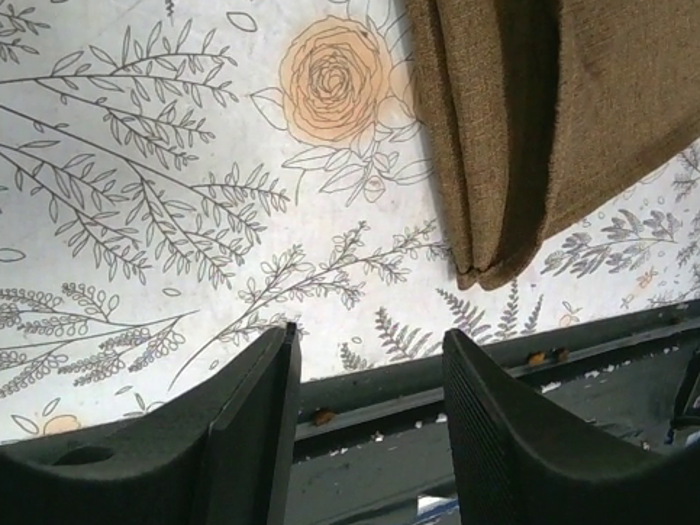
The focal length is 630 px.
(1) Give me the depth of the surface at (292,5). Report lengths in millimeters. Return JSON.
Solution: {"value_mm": 180}
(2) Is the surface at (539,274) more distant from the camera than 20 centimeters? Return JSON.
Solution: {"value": true}
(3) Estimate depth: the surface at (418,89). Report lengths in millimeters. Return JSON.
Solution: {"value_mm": 212}
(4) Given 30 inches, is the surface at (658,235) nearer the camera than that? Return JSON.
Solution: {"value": true}
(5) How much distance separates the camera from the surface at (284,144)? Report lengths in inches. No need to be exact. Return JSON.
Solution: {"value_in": 8}
